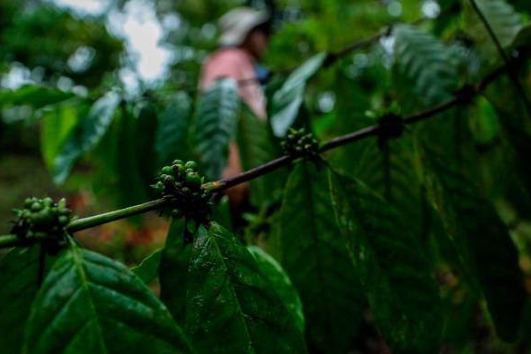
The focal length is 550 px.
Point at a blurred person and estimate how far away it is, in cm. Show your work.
Pixel: (242, 71)
Edge pixels: (233, 207), (242, 7)
Size in the image = √((242 − 233)² + (207 − 7)²) = 200 px
Physical size ≈ 92.9 cm
Depth = focal length × physical size ÷ size in the image = 550 × 92.9 ÷ 200 = 255.5 cm
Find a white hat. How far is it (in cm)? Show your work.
Pixel: (239, 24)
Edge pixels: (218, 39), (261, 11)
Size in the image = √((261 − 218)² + (39 − 11)²) = 51 px
Physical size ≈ 26.4 cm
Depth = focal length × physical size ÷ size in the image = 550 × 26.4 ÷ 51 = 284.7 cm
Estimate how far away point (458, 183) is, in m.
0.902
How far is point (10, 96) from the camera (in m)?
1.033
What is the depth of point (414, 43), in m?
1.039
